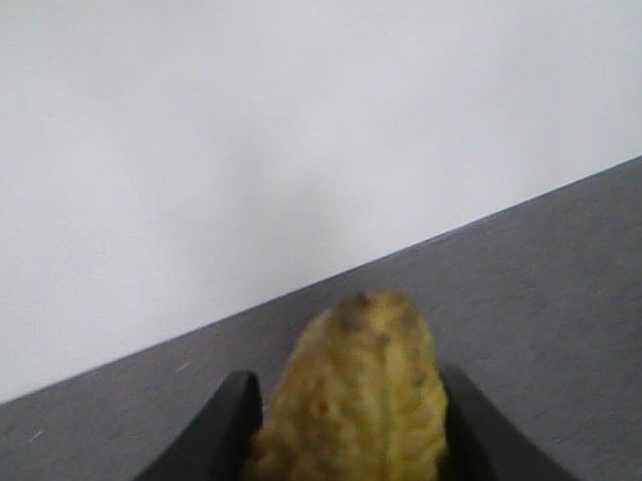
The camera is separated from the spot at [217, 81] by 44.2 centimetres.
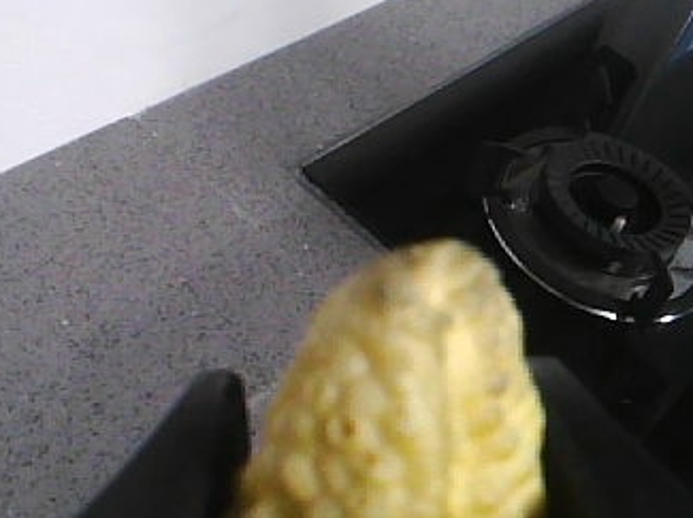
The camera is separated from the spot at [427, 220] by 69.8 centimetres.
